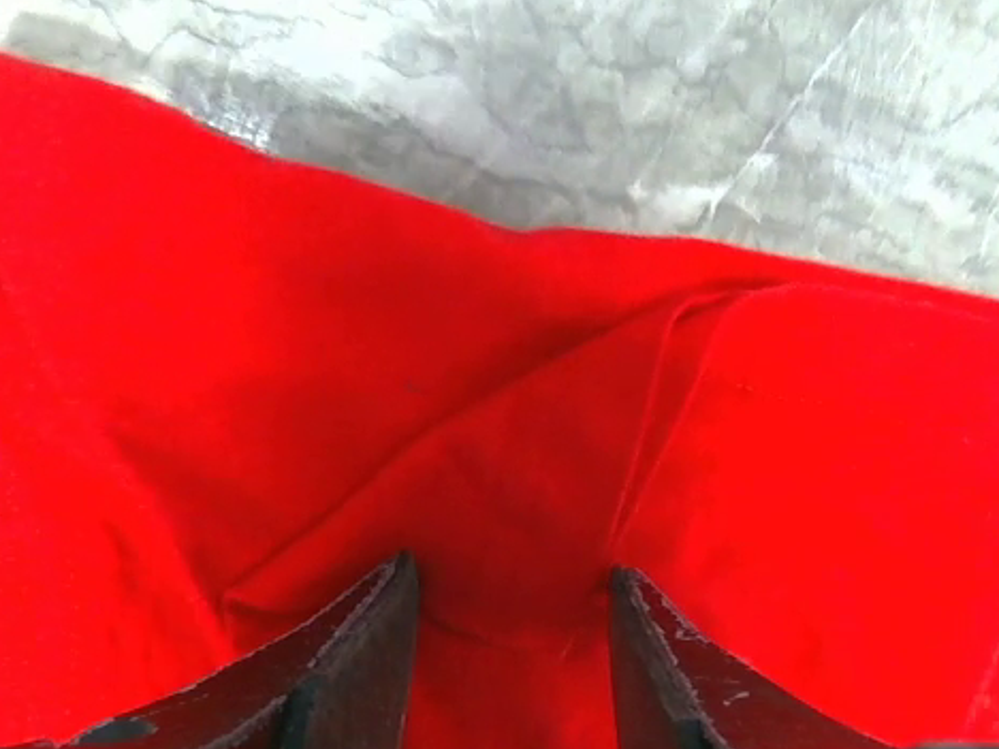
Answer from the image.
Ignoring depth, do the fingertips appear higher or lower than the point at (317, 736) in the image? higher
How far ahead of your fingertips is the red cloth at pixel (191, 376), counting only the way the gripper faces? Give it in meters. approximately 0.012m
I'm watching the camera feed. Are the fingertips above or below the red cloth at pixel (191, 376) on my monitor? below
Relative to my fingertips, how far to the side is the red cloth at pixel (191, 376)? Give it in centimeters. left by 4.9cm
